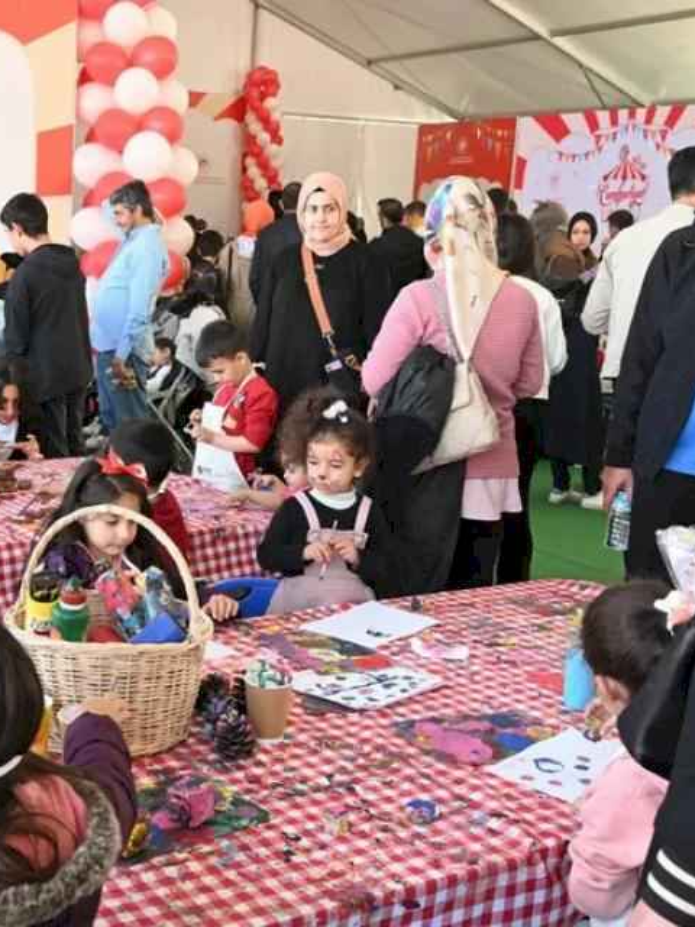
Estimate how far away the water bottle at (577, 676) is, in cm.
211.1
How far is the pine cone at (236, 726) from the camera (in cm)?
187.7
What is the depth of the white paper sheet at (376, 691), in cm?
217.6
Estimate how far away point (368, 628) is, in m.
2.51
